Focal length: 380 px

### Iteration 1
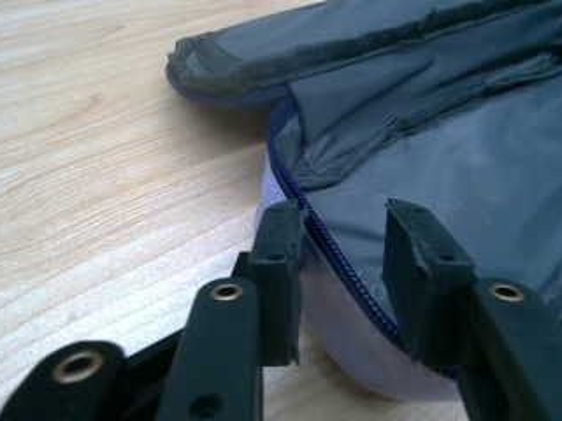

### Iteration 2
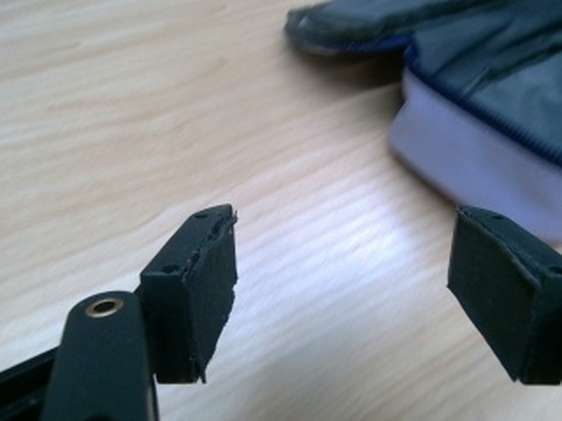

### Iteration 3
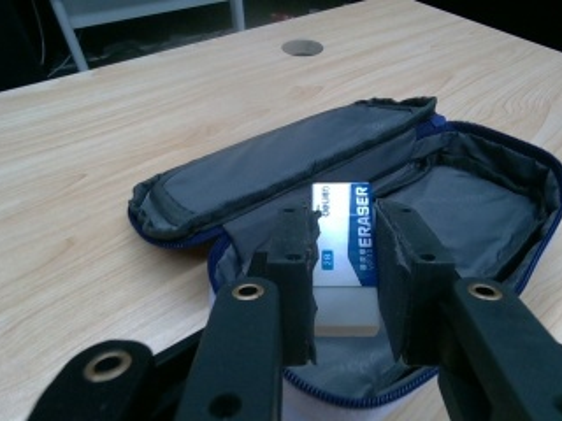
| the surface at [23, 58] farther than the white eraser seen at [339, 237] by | 94.6 cm |
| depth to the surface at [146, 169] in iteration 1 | 17.2 cm |
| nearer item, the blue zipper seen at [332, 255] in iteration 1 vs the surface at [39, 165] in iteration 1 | The blue zipper seen at [332, 255] in iteration 1 |
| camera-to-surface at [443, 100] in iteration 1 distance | 17.4 cm |
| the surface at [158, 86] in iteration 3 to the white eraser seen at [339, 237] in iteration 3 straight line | 35.0 cm |
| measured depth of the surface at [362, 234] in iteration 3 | 9.8 cm |
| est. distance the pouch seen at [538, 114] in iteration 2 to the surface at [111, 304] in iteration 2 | 20.6 cm |
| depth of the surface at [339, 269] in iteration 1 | 8.1 cm |
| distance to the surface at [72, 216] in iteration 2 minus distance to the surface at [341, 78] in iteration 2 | -5.3 cm |
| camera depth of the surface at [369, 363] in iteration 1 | 8.9 cm |
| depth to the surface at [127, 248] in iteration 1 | 14.9 cm |
